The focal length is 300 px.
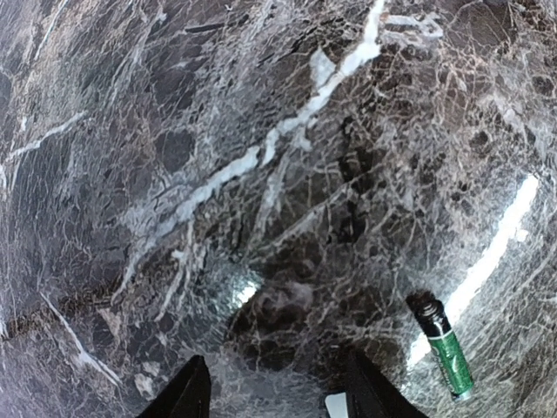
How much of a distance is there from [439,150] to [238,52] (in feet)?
0.251

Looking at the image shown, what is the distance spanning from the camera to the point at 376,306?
0.301 ft

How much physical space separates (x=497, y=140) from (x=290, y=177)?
7.2 centimetres

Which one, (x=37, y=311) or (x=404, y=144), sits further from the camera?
(x=37, y=311)

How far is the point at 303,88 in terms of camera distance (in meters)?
0.092

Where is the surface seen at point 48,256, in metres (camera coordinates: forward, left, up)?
(0.129, 0.120, -0.025)

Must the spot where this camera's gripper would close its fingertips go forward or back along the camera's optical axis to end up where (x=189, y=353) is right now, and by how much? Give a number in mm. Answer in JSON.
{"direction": "forward", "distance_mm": 18}

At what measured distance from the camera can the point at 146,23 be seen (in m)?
0.105

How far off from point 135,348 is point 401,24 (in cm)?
17.0

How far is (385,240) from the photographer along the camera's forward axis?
3.53 inches

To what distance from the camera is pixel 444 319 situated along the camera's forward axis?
0.083 m

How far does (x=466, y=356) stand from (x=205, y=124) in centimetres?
12.8

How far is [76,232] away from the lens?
12.1cm

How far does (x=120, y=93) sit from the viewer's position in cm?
11.0

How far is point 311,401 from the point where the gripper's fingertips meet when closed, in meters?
0.026

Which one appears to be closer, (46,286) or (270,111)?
(270,111)

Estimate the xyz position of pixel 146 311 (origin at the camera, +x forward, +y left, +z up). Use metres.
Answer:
(0.114, 0.053, -0.043)

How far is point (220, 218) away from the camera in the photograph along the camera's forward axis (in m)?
0.103

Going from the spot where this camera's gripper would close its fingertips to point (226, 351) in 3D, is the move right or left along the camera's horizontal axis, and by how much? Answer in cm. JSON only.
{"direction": "left", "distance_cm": 2.0}

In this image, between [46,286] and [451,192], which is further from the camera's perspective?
[46,286]

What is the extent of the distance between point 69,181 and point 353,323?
0.453 ft

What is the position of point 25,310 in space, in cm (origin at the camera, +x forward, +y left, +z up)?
(14.2, 16.1, -6.6)

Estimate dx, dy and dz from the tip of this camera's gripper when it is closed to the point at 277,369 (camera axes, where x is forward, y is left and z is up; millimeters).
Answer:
(9, 0, -6)

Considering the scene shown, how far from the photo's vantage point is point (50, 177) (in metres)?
0.125

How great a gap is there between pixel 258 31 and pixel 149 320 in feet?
0.400
